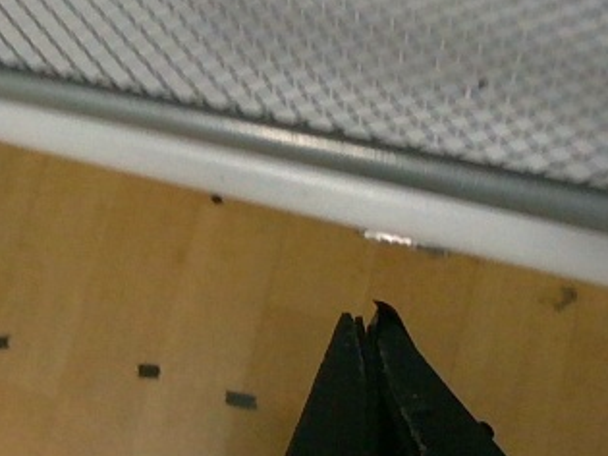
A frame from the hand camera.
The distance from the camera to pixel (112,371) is 0.974 meters.
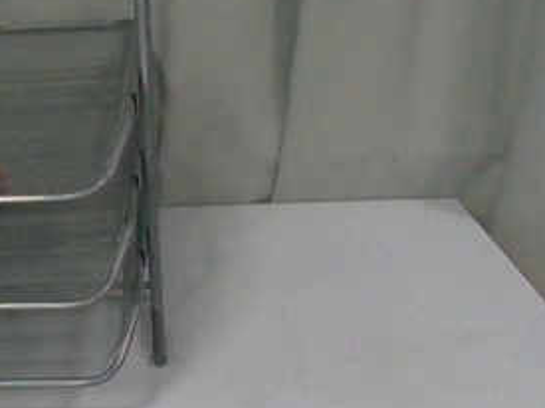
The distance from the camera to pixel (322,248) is 0.728 meters.
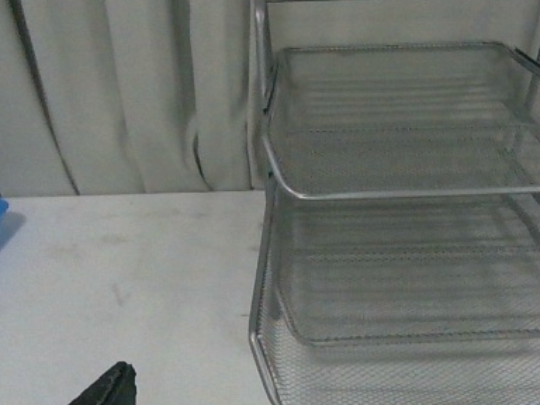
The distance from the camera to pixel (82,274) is 0.604 meters.
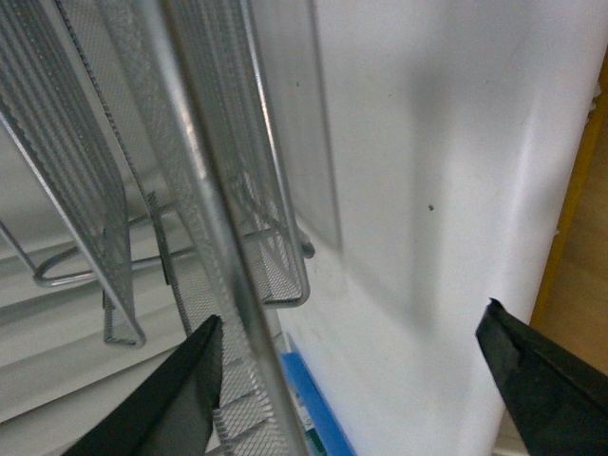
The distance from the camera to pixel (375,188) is 0.204 meters.
